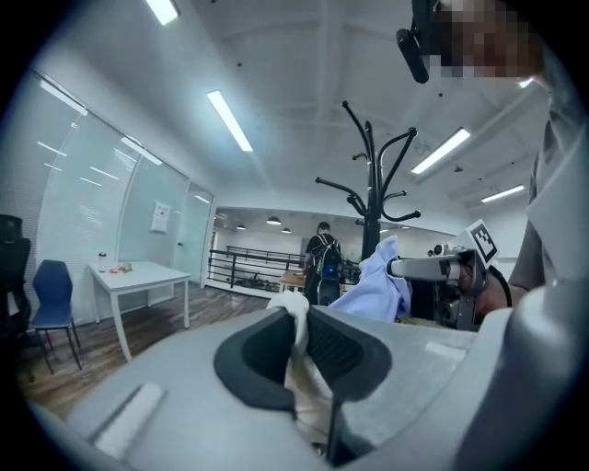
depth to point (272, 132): 95.9 in
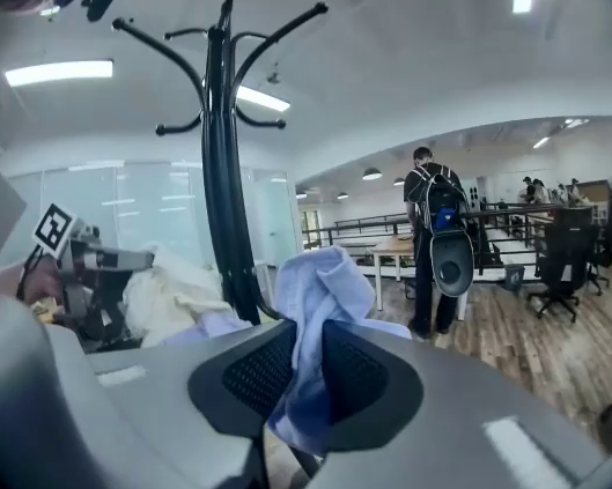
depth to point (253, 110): 96.0 in
